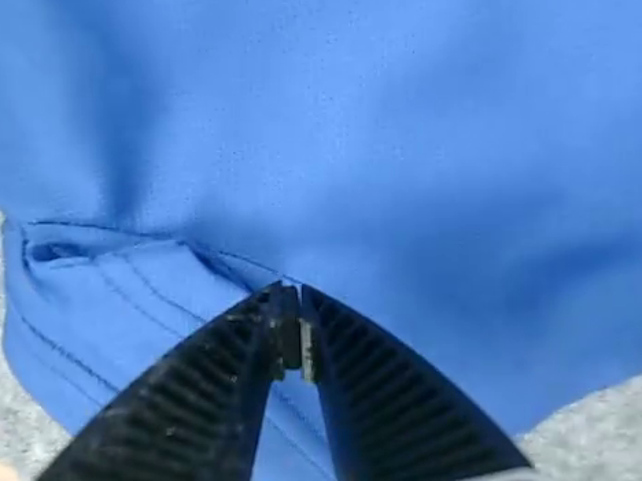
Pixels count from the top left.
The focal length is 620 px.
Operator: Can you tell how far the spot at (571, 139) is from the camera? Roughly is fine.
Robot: 14 cm
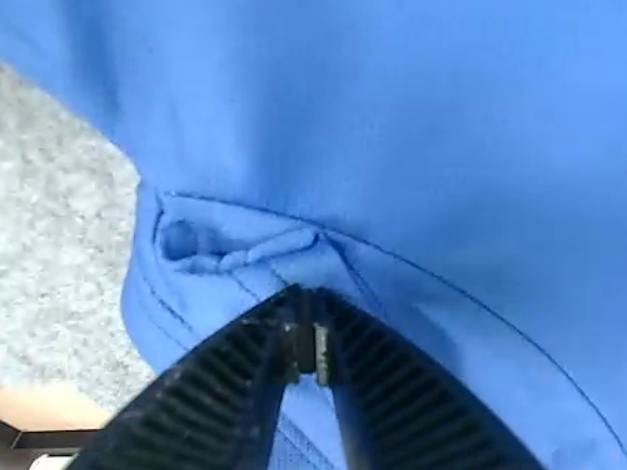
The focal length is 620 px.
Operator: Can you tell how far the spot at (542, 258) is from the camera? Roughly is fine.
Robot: 13 cm
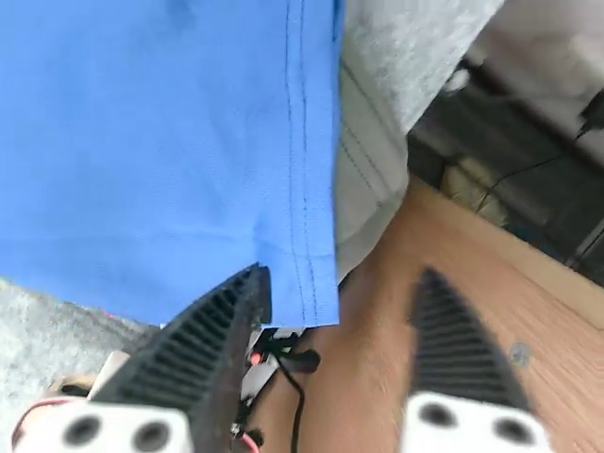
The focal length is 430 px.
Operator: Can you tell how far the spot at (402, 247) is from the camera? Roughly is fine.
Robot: 38 cm
